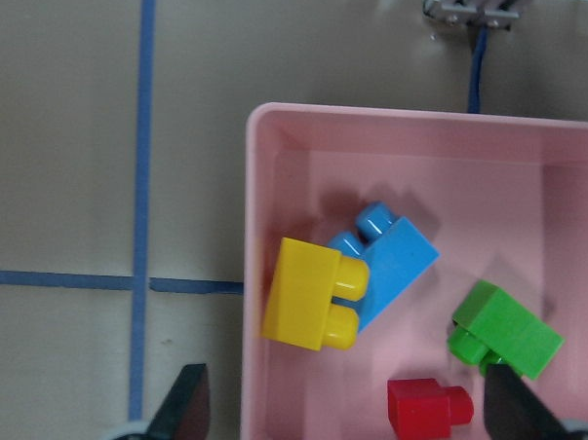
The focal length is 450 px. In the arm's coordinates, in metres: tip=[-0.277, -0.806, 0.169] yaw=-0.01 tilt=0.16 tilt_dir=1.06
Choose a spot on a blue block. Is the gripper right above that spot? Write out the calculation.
Blue block: at (395, 250)
Where the gripper would land: (321, 307)
Gap right in the picture ≈ 0.053 m
Gap up in the picture ≈ 0.033 m
Picture right, in the arm's axes = (cos(yaw), sin(yaw)) = (cos(-0.01), sin(-0.01)) = (1.000, -0.010)
Picture up, in the arm's axes = (-sin(yaw), cos(yaw)) = (0.010, 1.000)
Move = gap right * picture right + gap up * picture up = 0.053 * (1.000, -0.010) + 0.033 * (0.010, 1.000) = (0.053, 0.032) m
Target = tip + move = (-0.277, -0.806) + (0.053, 0.032) = (-0.224, -0.774) m
Distance to move = sqrt(0.053^2 + 0.032^2) = 0.062 m
Lined up (within 0.02 m)? 0.062 >= 0.02, so no
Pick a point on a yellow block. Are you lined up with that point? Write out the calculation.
Yellow block: at (313, 274)
Where the gripper would land: (321, 307)
Gap right in the picture ≈ -0.005 m
Gap up in the picture ≈ 0.021 m
Picture right, in the arm's axes = (cos(yaw), sin(yaw)) = (cos(-0.01), sin(-0.01)) = (1.000, -0.010)
Picture up, in the arm's axes = (-sin(yaw), cos(yaw)) = (0.010, 1.000)
Move = gap right * picture right + gap up * picture up = -0.005 * (1.000, -0.010) + 0.021 * (0.010, 1.000) = (-0.005, 0.021) m
Target = tip + move = (-0.277, -0.806) + (-0.005, 0.021) = (-0.282, -0.785) m
Distance to move = sqrt((-0.005)^2 + 0.021^2) = 0.022 m
Lined up (within 0.02 m)? 0.022 >= 0.02, so no
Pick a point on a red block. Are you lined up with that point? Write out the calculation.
Red block: at (423, 408)
Where the gripper would land: (321, 307)
Gap right in the picture ≈ 0.072 m
Gap up in the picture ≈ -0.078 m
Picture right, in the arm's axes = (cos(yaw), sin(yaw)) = (cos(-0.01), sin(-0.01)) = (1.000, -0.010)
Picture up, in the arm's axes = (-sin(yaw), cos(yaw)) = (0.010, 1.000)
Move = gap right * picture right + gap up * picture up = 0.072 * (1.000, -0.010) + (-0.078) * (0.010, 1.000) = (0.071, -0.079) m
Target = tip + move = (-0.277, -0.806) + (0.071, -0.079) = (-0.206, -0.885) m
Distance to move = sqrt(0.071^2 + (-0.079)^2) = 0.106 m
Lined up (within 0.02 m)? 0.106 >= 0.02, so no
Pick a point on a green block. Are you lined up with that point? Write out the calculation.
Green block: at (497, 330)
Where the gripper would land: (321, 307)
Gap right in the picture ≈ 0.123 m
Gap up in the picture ≈ -0.025 m
Picture right, in the arm's axes = (cos(yaw), sin(yaw)) = (cos(-0.01), sin(-0.01)) = (1.000, -0.010)
Picture up, in the arm's axes = (-sin(yaw), cos(yaw)) = (0.010, 1.000)
Move = gap right * picture right + gap up * picture up = 0.123 * (1.000, -0.010) + (-0.025) * (0.010, 1.000) = (0.123, -0.026) m
Target = tip + move = (-0.277, -0.806) + (0.123, -0.026) = (-0.154, -0.832) m
Distance to move = sqrt(0.123^2 + (-0.026)^2) = 0.126 m
Lined up (within 0.02 m)? 0.126 >= 0.02, so no
